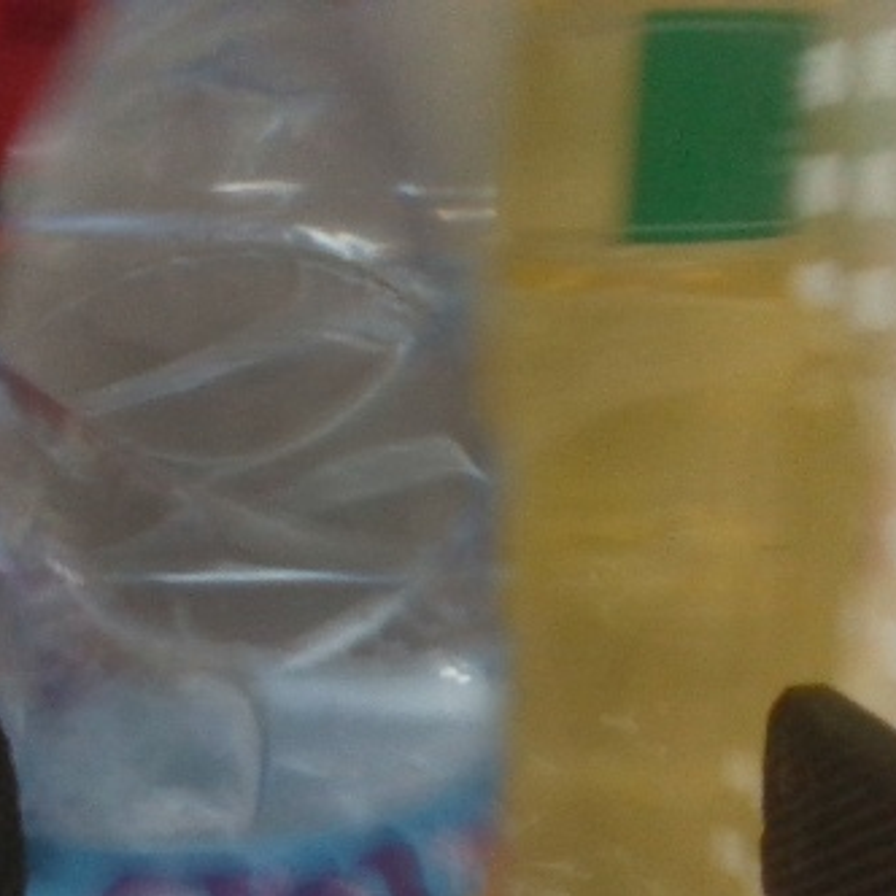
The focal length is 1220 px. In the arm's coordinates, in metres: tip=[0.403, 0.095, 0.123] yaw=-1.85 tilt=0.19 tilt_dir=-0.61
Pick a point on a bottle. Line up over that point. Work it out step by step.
Bottle: at (646, 138)
Going straight down, the gripper lands at: (353, 541)
Error right in the image ~ 0.054 m
Error up in the image ~ 0.071 m
Image right, in the arm's axes = (cos(yaw), sin(yaw)) = (cos(-1.85), sin(-1.85)) = (-0.276, -0.961)
Image up, in the arm's axes = (-sin(yaw), cos(yaw)) = (0.961, -0.276)
Move = error right * image right + error up * image up = 0.054 * (-0.276, -0.961) + 0.071 * (0.961, -0.276) = (0.053, -0.071) m
Goal = tip + move = (0.403, 0.095) + (0.053, -0.071) = (0.456, 0.024) m
Length of the move = sqrt(0.053**2 + (-0.071)**2) = 0.089 m
Lined up before moving (within 0.02 m)? 0.089 >= 0.02, so no
